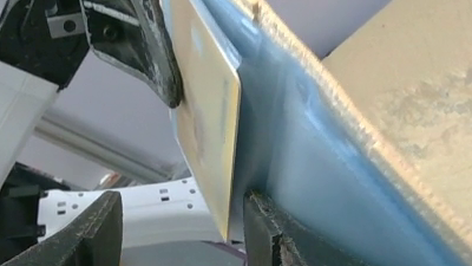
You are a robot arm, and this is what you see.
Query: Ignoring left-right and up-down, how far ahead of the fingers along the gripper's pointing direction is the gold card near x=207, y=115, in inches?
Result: For the fingertips to be even with the gold card near x=207, y=115, the arm must advance 0.7 inches.
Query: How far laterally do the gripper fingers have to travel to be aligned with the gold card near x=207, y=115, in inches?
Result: The lateral offset of the gold card near x=207, y=115 from the gripper fingertips is 0.3 inches to the right.
